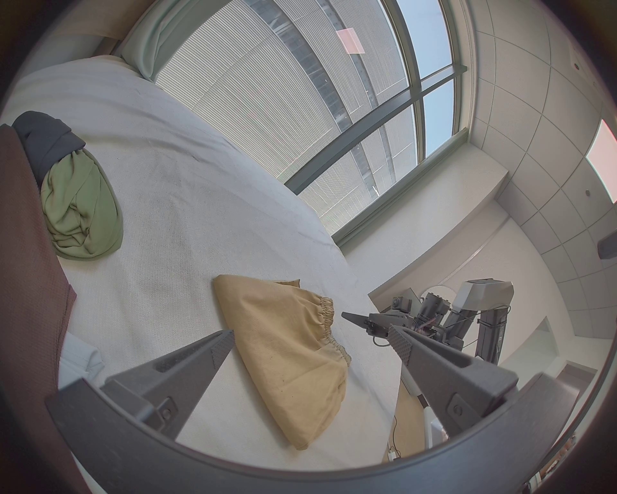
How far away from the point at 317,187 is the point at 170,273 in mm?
1547

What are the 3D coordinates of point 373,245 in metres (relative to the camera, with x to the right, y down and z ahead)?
(0.826, -0.023, 2.029)

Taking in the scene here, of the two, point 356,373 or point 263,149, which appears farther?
point 263,149

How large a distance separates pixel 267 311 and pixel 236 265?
0.10m

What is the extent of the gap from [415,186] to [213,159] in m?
2.27

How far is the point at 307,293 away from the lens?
1.151 ft

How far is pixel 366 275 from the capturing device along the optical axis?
2009 mm

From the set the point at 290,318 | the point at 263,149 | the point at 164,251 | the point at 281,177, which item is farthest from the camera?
the point at 281,177

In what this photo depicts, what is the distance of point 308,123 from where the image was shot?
1.11 metres

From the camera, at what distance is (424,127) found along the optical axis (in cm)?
145.5

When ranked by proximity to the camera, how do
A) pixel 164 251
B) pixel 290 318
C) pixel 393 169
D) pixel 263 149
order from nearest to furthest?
pixel 164 251, pixel 290 318, pixel 263 149, pixel 393 169

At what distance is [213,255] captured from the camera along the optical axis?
0.840 feet

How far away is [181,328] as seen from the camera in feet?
0.48

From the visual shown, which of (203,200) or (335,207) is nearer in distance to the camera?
(203,200)

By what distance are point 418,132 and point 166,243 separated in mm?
2488

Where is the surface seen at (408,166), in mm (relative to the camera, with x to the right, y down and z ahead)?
(1381, -1115, 1943)

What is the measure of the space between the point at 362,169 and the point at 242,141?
1221mm

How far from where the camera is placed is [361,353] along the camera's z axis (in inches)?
17.48

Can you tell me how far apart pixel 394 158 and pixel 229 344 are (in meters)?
2.25

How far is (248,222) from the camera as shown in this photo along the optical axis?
16.65 inches

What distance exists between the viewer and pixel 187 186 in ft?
0.95

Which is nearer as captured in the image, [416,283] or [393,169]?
[393,169]

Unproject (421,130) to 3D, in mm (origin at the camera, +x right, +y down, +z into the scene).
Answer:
(1355, -1409, 1498)
